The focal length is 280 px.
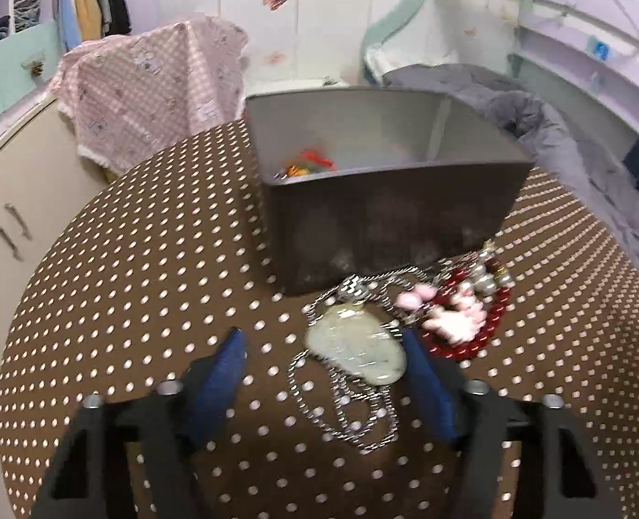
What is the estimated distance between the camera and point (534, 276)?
0.494ft

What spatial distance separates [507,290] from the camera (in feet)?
0.445

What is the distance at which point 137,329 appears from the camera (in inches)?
4.79

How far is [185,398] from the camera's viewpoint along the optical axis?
7.0 cm

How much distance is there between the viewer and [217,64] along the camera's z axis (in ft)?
2.792

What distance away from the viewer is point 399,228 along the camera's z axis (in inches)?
4.79

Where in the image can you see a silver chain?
[356,351]

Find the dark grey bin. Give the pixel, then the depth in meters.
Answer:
(386,218), 0.115 meters

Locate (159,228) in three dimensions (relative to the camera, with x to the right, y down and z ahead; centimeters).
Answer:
(-10.6, -2.1, 16.7)

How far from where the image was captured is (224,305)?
0.441ft

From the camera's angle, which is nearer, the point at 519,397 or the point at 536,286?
the point at 519,397

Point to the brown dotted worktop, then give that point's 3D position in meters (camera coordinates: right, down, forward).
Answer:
[137,297], at (-0.101, 0.021, 0.134)

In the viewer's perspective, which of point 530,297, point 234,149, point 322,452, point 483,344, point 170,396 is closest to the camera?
point 170,396

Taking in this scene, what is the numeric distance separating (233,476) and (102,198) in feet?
0.755

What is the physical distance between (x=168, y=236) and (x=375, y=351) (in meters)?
0.139

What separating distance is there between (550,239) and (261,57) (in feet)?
5.124

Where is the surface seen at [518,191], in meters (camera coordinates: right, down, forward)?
(0.111, -0.038, 0.127)

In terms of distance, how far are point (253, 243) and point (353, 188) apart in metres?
0.082

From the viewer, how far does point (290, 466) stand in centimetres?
8.9

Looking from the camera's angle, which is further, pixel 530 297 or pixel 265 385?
pixel 530 297
